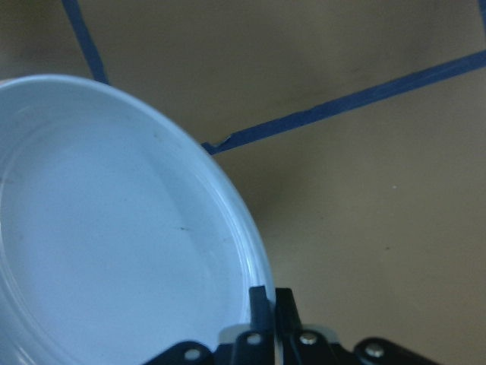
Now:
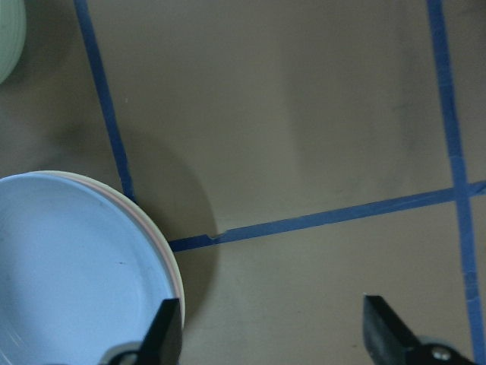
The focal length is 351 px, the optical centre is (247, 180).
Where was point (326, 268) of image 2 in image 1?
[347, 164]
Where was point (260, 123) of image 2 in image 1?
out of view
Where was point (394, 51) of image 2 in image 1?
out of view
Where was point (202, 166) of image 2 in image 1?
[193, 58]
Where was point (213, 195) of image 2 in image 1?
[210, 93]
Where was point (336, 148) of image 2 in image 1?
[349, 16]
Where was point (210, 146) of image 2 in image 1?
[200, 32]
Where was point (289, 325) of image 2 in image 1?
[311, 235]
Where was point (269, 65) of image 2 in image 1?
out of view
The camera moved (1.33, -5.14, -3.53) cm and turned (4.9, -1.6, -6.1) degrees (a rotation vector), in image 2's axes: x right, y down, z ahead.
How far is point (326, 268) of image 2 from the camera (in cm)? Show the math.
Same point in image 1: (347, 164)
Lens distortion: small
With the camera's turn undone = (347, 164) rotated by (-4.9, 1.6, 6.1) degrees = (357, 205)
Parallax in y = 205 − 268 = -63 px
Pixels from centre = 205 − 180 = 25 px
Depth = (focal length × move down − pixels from centre × move ahead) ÷ parallax = (351 × (-5.14) − 25 × (-3.53)) ÷ (-63) = (-1804.14 − (-88.25)) ÷ (-63) = -1715.89 ÷ (-63) = 27.2 cm
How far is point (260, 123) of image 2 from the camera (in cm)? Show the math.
Same point in image 1: out of view, so can't triangulate
Depth ≈ 26.1 cm
